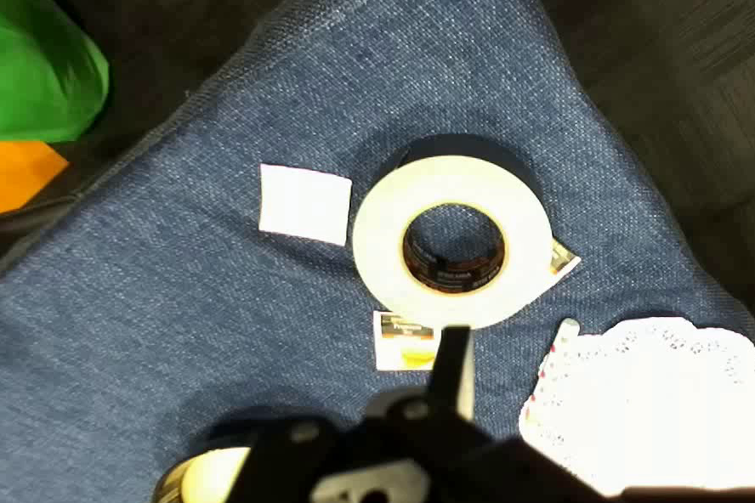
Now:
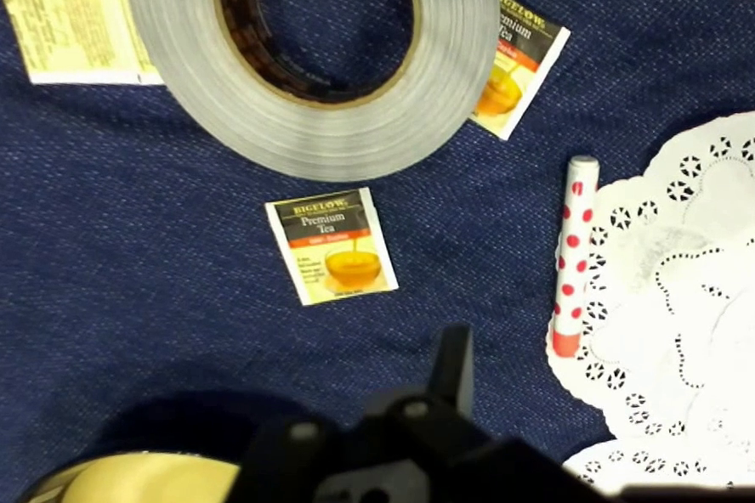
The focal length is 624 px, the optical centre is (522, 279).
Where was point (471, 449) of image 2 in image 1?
on the gripper
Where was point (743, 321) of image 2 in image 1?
[642, 421]
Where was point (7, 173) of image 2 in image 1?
[223, 269]
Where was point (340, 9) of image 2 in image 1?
[454, 227]
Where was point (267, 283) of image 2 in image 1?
[359, 352]
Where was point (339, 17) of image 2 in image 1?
[452, 230]
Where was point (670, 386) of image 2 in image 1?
[589, 450]
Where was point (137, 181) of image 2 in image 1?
[301, 287]
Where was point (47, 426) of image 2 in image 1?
[183, 408]
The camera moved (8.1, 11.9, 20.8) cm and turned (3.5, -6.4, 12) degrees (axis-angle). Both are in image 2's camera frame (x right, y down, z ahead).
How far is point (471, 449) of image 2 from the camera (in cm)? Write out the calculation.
In image 1: it moves with the camera, so can't triangulate
Depth by eye ≈ 9.8 cm
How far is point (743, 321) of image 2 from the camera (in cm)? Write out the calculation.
In image 1: (642, 421)
Lens distortion: small
Without the rotation = (642, 421) rotated by (-3.5, 6.4, -12) degrees = (751, 430)
Disparity in y = 430 - 321 = 109 px
Pixels from centre = 430 - 279 = 151 px
Depth = (focal length × move down - pixels from centre × move ahead) / disparity = (624 × 11.9 - 151 × 20.8) / 109 = (7425.6 - 3140.8) / 109 = 4284.8 / 109 = 39.3 cm
